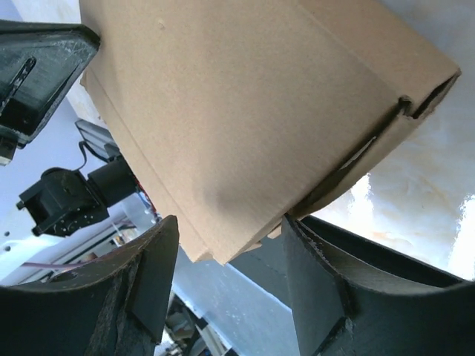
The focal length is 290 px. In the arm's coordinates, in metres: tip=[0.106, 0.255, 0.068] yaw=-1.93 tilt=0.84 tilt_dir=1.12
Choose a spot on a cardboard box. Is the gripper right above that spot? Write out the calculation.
Cardboard box: at (246, 109)
Going straight down, the gripper lands at: (233, 217)
Offset right in the picture ≈ -0.006 m, after correcting for the viewing angle (in raw pixels, the point is right of the landing spot)
Offset up in the picture ≈ 0.056 m
Picture right, in the arm's axes = (cos(yaw), sin(yaw)) = (cos(-1.93), sin(-1.93)) = (-0.352, -0.936)
Picture up, in the arm's axes = (-sin(yaw), cos(yaw)) = (0.936, -0.352)
Move = offset right · picture right + offset up · picture up = -0.006 · (-0.352, -0.936) + 0.056 · (0.936, -0.352) = (0.055, -0.014) m
New position = tip + move = (0.106, 0.255) + (0.055, -0.014) = (0.161, 0.241) m
Distance to move = √(0.055² + (-0.014)²) = 0.057 m
Lined up (within 0.02 m)? 0.057 ≥ 0.02, so no
